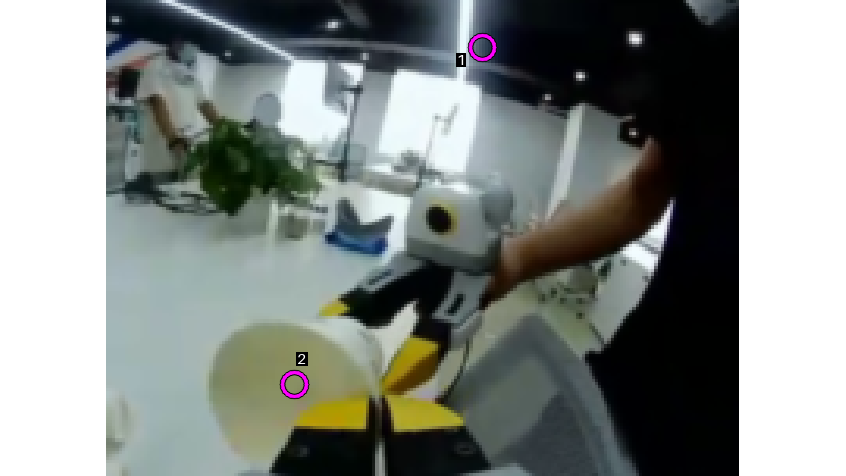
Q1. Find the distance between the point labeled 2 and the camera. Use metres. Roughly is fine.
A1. 0.1 m.

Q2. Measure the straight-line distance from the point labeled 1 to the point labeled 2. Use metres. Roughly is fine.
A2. 5.1 m.

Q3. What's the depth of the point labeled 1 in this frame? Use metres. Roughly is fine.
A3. 4.2 m.

